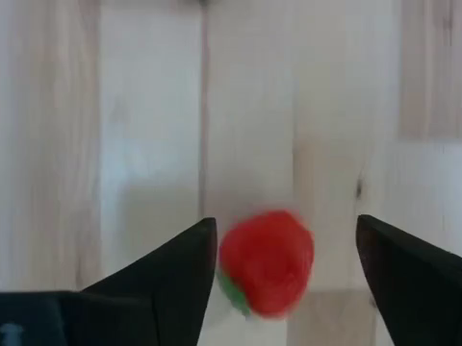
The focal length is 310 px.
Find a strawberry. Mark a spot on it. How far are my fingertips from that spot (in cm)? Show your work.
Where the fingertips would meet: at (285, 230), depth ≈ 11.0 cm
Strawberry: at (268, 261), depth ≈ 12.9 cm
Ahead = object depth − fingertip depth = 12.9 − 11.0 = 1.9 cm
Right of the fingertips ≈ -0.5 cm
Down from the fingertips ≈ 1.7 cm
Distance = √(ahead² + right² + down²) = √(1.9² + (-0.5)² + 1.7²) = 2.6 cm
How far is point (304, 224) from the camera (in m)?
0.150
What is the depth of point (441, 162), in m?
0.155
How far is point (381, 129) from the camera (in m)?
0.151
